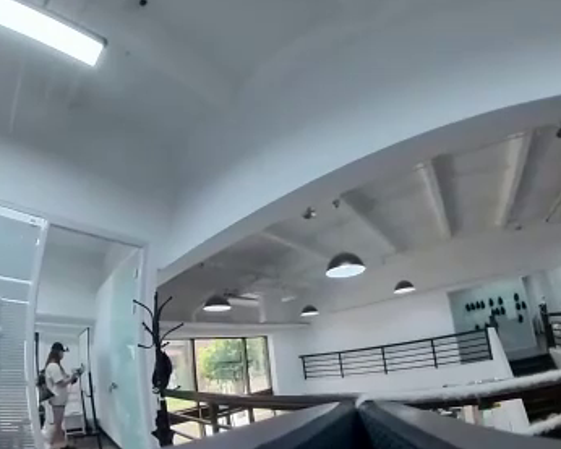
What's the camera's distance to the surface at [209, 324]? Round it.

5.3m.

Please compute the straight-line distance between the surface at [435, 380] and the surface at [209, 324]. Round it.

Just about 5.9m.

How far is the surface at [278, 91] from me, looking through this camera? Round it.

Estimated at 2.0m.

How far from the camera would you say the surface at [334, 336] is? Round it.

The camera is 6.9m from the surface at [334, 336].

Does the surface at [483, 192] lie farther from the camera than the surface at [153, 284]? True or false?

true

